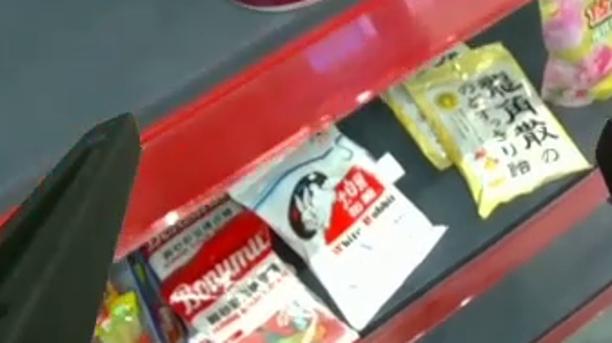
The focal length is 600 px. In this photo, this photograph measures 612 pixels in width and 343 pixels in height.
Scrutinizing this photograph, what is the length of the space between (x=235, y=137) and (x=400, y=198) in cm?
40.1

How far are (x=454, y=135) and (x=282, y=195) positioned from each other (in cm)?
19.9

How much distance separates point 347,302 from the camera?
59.6 cm

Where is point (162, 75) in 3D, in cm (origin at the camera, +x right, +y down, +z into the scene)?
(-5.8, -3.8, 24.4)

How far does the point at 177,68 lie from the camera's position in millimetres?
244

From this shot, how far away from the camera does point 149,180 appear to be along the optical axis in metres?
0.24

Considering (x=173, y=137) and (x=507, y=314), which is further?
(x=507, y=314)

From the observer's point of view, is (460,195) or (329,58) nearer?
(329,58)

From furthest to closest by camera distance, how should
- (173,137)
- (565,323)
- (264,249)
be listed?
(565,323)
(264,249)
(173,137)

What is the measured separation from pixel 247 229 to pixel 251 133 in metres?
0.38

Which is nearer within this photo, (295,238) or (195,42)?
(195,42)

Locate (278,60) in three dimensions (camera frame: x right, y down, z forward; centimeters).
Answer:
(-1.1, -4.3, 23.8)

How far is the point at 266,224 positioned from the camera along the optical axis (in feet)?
2.03

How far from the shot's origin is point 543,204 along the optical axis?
62.1 cm

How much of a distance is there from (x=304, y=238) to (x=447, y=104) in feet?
0.74

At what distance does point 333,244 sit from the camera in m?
0.60

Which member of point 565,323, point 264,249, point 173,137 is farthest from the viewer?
point 565,323

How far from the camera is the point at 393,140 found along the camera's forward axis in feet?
2.27

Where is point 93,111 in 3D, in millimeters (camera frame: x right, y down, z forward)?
(-85, -24, 242)

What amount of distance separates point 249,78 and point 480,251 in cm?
44.2

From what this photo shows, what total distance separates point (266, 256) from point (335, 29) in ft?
1.26

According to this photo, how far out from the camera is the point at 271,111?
0.804 feet

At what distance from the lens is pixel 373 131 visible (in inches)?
27.66
